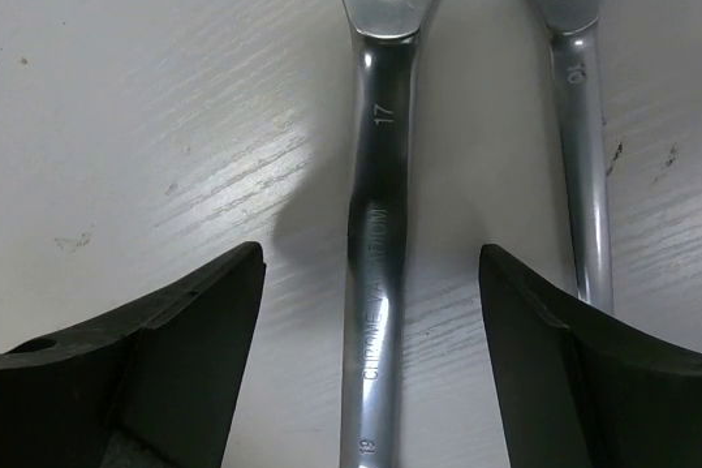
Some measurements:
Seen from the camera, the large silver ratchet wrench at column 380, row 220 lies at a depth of 144 mm.
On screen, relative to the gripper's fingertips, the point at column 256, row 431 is lower.
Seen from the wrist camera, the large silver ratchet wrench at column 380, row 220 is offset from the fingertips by 3 mm right.
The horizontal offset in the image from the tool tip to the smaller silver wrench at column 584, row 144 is 56 mm right.
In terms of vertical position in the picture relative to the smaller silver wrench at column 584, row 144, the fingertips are further down.
